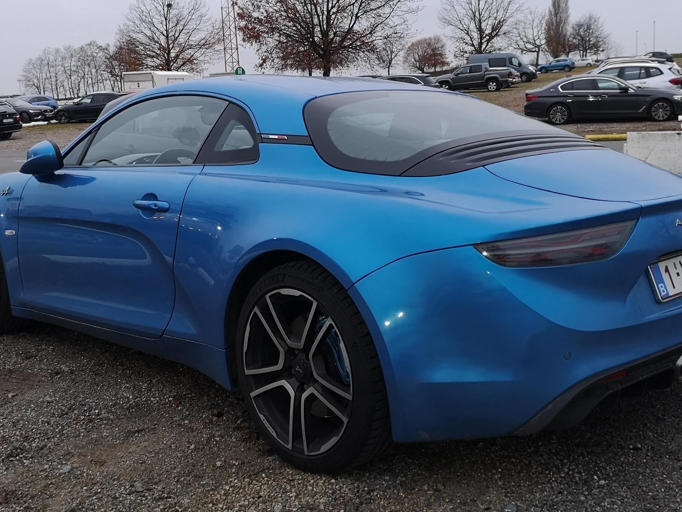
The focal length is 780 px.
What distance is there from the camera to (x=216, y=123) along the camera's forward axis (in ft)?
11.0

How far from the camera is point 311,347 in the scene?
2.72 m

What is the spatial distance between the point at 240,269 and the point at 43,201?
1.61 meters

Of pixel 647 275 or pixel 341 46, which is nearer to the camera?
pixel 647 275

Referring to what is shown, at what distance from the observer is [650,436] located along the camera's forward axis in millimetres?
2958

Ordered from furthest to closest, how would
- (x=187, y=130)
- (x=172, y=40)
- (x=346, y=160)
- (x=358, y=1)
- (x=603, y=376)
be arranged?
(x=172, y=40) > (x=358, y=1) > (x=187, y=130) > (x=346, y=160) > (x=603, y=376)

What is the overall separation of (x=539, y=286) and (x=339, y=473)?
3.30 ft

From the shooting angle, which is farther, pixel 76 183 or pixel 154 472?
pixel 76 183

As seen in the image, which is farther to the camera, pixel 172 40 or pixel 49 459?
pixel 172 40

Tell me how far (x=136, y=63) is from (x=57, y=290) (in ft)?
175

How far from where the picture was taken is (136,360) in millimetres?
4129

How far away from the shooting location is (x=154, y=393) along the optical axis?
12.1 feet

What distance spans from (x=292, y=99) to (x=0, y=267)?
2.19 m

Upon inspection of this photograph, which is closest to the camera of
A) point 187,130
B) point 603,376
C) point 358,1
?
point 603,376

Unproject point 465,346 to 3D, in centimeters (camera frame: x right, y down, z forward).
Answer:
(37, 27, 234)

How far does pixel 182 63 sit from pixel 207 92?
5496 centimetres

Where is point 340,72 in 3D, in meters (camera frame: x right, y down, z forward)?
(-0.03, -8.75, 37.09)

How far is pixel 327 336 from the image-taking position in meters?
2.69

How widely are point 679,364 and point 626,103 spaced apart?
21.8 meters

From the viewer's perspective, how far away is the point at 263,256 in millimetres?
2835

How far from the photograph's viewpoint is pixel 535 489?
8.69 ft

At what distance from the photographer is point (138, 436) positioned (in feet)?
10.6

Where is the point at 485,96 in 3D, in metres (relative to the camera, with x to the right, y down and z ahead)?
(6.77, -7.45, 36.30)
